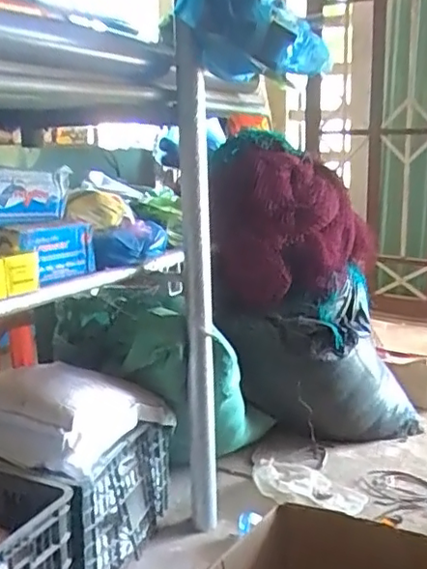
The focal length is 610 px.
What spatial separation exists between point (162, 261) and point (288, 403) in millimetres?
593

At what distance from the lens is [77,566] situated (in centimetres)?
121.9

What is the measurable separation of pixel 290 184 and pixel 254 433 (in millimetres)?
776

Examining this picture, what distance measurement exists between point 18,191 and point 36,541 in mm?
649

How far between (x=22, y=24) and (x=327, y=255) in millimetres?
917

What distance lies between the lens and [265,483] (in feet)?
5.181

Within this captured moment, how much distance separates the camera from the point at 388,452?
1.804 m

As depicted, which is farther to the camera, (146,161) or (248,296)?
(146,161)

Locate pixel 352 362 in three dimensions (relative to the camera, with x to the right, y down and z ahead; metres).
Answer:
(0.386, 0.217, 1.705)

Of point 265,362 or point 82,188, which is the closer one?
point 82,188

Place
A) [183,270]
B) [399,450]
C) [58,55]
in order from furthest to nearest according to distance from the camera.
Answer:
1. [399,450]
2. [183,270]
3. [58,55]

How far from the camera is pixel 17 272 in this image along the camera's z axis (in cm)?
106.3

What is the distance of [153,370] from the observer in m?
1.418

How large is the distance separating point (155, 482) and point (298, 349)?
1.601 feet

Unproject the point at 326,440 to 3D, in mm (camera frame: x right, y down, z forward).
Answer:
(332, 457, 1817)

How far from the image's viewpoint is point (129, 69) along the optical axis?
1.273 m

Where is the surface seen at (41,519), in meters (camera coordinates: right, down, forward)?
(-0.304, 0.413, 1.105)

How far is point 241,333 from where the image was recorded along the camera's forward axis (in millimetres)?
1679

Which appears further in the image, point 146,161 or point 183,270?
point 146,161

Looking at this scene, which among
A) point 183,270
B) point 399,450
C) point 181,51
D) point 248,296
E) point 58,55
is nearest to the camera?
point 58,55

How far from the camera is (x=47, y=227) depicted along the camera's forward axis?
47.20 inches

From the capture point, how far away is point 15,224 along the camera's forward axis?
1.191 meters

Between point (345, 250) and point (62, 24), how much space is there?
2.962 ft
